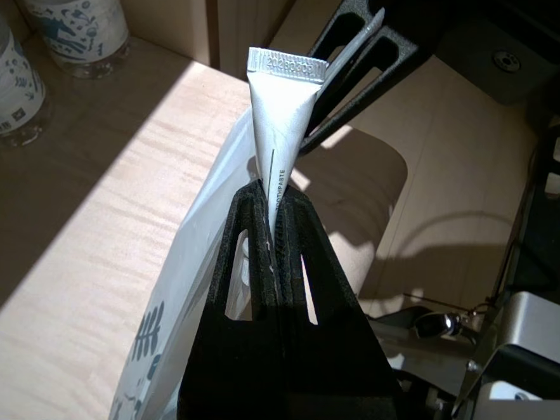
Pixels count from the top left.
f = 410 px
Of the spot at pixel (459,115) and the spot at pixel (415,240), the more distant from the viewpoint is the spot at pixel (459,115).
The spot at pixel (491,330) appears at a camera distance of forty centimetres.
In this image, the depth of the spot at pixel (474,370) is roughly forty-one centimetres.
From where the picture was taken, the spot at pixel (443,169) is about one hundred twenty-four centimetres away.
The 3D distance between the spot at pixel (506,39) and the spot at pixel (459,115) comes to one hundred twenty-nine centimetres.
